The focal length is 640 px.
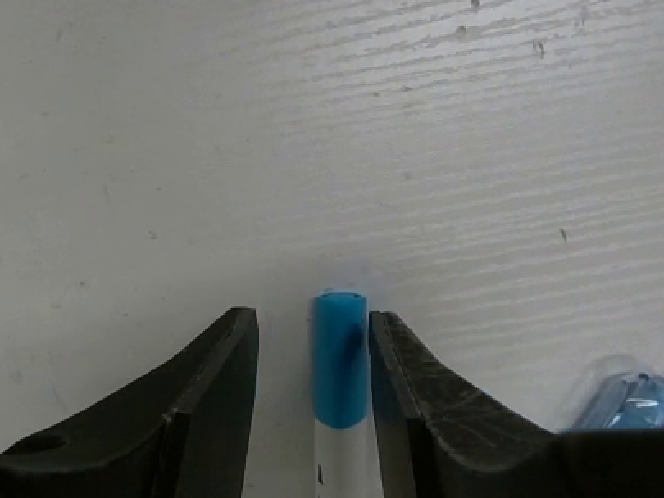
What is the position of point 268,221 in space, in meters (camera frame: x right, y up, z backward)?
(-0.015, 0.006, -0.154)

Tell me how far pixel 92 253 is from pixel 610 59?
131mm

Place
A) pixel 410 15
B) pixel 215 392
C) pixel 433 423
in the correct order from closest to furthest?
pixel 433 423 → pixel 215 392 → pixel 410 15

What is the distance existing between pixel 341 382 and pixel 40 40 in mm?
108

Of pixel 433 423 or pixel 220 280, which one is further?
pixel 220 280

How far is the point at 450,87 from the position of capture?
150mm

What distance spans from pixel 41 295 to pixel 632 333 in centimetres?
14.4

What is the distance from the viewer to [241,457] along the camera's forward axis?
0.421 ft

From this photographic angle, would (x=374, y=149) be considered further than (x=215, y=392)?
Yes

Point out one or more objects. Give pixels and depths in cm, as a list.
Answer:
- blue cap (340, 359): 15.2 cm

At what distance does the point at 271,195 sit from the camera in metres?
0.15

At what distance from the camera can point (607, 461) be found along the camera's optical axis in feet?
0.11

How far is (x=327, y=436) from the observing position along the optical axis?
0.16 m

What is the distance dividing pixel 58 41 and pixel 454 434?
0.13 meters

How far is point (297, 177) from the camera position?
0.15m

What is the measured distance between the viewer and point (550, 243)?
15.3 cm

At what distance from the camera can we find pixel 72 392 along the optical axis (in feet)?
0.52

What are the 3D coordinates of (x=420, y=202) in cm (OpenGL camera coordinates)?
(2.1, 1.1, -15.3)
